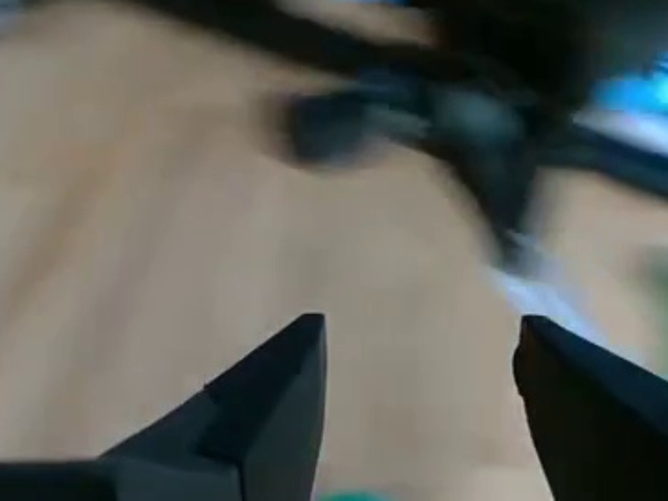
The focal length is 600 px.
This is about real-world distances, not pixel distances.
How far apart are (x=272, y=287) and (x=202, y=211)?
70 millimetres

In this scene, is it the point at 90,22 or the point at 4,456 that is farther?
the point at 90,22

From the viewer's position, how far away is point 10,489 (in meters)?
0.037

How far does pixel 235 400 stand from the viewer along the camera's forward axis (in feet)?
0.241

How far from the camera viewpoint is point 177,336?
1.086 feet

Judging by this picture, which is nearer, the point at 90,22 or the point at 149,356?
the point at 149,356

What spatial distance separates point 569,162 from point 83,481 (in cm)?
61.9

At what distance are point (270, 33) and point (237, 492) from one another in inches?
20.35

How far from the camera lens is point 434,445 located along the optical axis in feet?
1.114

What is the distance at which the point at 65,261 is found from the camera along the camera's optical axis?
338 mm

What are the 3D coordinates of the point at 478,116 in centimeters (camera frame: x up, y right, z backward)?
(4.7, 5.1, -20.5)

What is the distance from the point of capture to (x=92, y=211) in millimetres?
365

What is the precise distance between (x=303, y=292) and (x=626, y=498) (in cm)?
31.5

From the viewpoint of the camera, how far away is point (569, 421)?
0.083 meters

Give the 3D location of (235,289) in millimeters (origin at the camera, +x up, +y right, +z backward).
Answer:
(-23, -58, -364)

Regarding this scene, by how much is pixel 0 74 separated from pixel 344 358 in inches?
11.81

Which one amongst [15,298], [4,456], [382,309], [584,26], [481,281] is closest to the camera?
[584,26]

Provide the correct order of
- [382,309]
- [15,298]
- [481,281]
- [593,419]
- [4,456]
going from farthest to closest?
[481,281]
[382,309]
[15,298]
[4,456]
[593,419]

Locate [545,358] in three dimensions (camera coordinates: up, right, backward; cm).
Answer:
(-1.7, 3.2, -9.0)

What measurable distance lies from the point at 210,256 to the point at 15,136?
144 mm

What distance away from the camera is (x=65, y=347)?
307mm

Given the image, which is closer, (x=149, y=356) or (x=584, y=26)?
(x=584, y=26)

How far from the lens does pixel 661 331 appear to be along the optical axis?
0.475m
